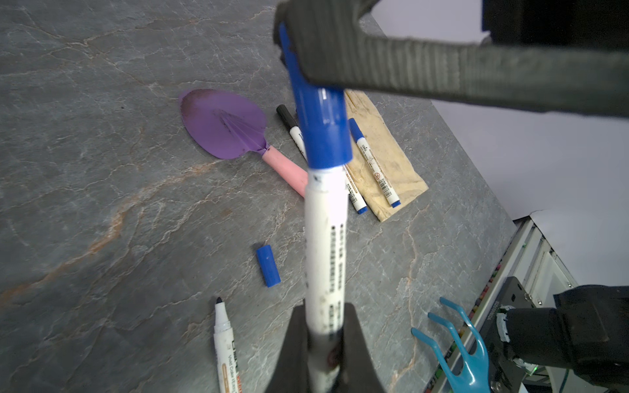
So how far away from us is the white pen at pixel column 325, row 245 in this picture, in millimeters? Number only.
65
So how far away from us is the uncapped pen at pixel column 226, row 347 in this picture, in millimeters? Number only.
164
So how far away from us is the loose blue cap at pixel column 268, row 265 in this picture, in millimeters? Number only.
201
So how far away from us is the blue pen cap at pixel column 323, row 133 in this picture, in millimeters? Number only.
55
So how far away from us is the tan cloth at pixel column 391, row 159 in this picture, in millimeters? Number only.
356
So how far away from us is the purple trowel at pixel column 224, row 128 in this picture, in millimeters? Number only.
224
Compared with point column 293, row 56, is point column 259, row 145 closer to the camera? Write 1 for yes and 0 for no.
0
Please report the distance between the lens and point column 521, row 330. I need it in millimeters. Number only.
285
